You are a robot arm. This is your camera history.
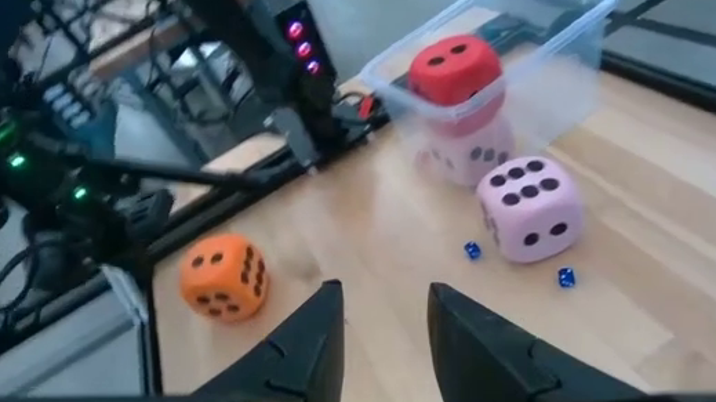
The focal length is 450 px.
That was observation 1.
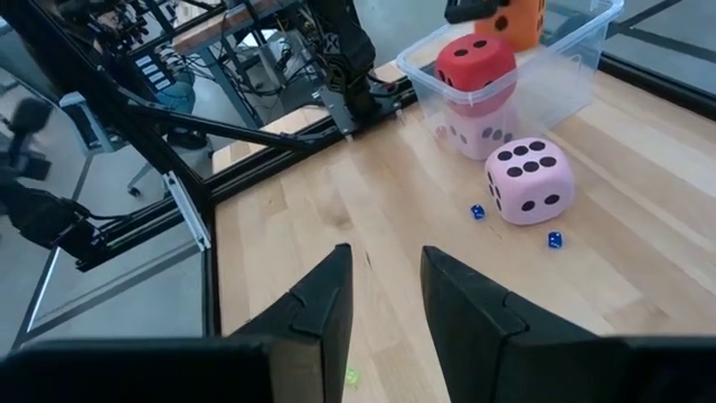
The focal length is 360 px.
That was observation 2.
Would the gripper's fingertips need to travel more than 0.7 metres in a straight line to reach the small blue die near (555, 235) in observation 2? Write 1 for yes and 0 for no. 0
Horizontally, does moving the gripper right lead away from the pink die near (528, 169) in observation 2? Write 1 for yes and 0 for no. 0
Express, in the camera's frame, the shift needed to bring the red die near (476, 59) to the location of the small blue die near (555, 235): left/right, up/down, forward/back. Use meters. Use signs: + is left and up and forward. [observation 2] [-0.087, -0.214, -0.020]
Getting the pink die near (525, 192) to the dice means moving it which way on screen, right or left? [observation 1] left
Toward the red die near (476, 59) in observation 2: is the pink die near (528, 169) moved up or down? up
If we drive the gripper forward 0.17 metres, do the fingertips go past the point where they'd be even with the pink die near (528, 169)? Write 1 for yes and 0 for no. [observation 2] 0
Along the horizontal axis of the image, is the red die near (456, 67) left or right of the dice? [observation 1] right
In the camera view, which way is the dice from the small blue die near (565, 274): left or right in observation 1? left
